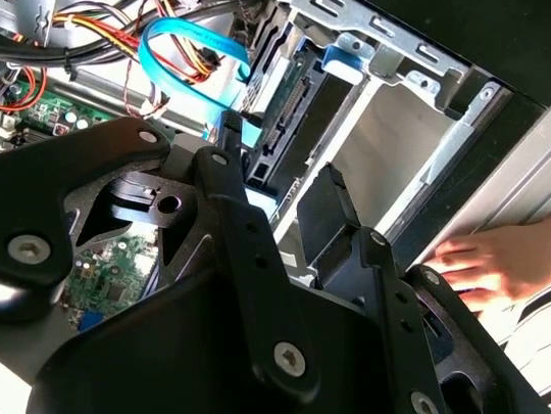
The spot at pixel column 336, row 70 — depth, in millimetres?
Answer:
162 mm
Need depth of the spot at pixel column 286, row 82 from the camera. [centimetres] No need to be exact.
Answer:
18 cm
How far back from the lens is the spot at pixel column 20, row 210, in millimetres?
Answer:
69 mm
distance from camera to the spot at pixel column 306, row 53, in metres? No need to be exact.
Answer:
0.17 m
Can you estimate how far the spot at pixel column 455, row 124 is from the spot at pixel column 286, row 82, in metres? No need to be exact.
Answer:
0.08 m
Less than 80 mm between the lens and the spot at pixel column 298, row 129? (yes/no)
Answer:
No
